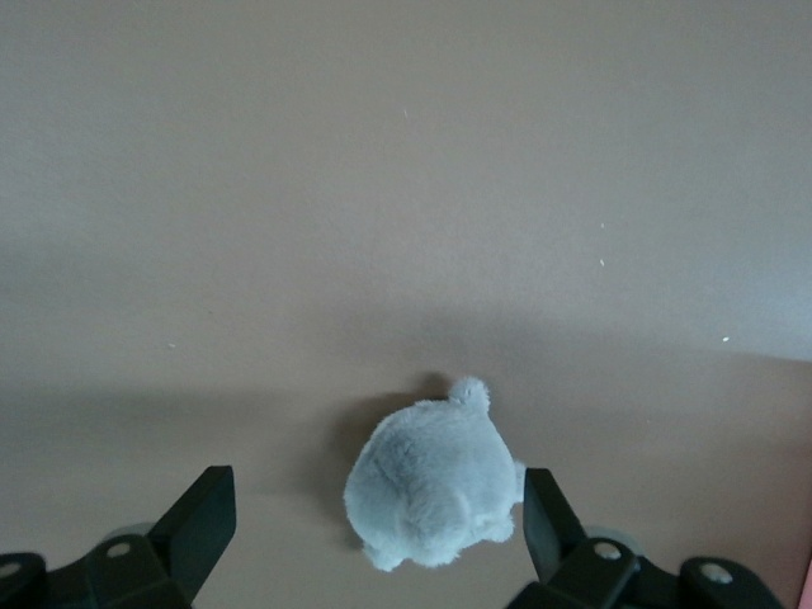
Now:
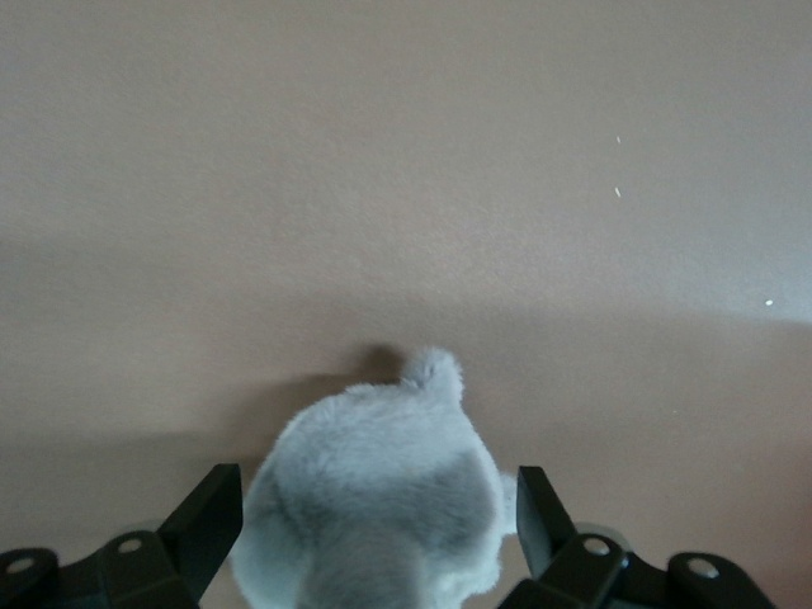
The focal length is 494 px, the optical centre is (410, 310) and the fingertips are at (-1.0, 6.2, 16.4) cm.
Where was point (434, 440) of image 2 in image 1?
[472, 437]
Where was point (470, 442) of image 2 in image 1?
[494, 437]
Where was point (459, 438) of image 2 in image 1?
[487, 435]
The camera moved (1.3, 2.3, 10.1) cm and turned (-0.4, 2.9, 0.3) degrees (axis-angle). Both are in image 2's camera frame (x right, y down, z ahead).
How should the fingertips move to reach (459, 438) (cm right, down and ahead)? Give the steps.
Same point in image 1: (487, 435)
Lens distortion: small
Corrected for the turn = (487, 435) rotated by (0.4, -2.9, -0.3) degrees = (462, 430)
Shift in y = 430 - 438 = -8 px, too small to triangulate
Depth by eye ≈ 15.7 cm
Right of the camera = (x - centre x) · depth / focal length = (459 - 410) · 15.7 / 494 = 1.6 cm
Down from the camera = (y - centre y) · depth / focal length = (438 - 310) · 15.7 / 494 = 4.1 cm
From the fingertips = (right, down, depth) - fingertips = (1.6, 4.1, 15.7) - (-1.0, 6.2, 16.4) = (2.6, -2.1, -0.7) cm
Is that point where the fingertips would close? no
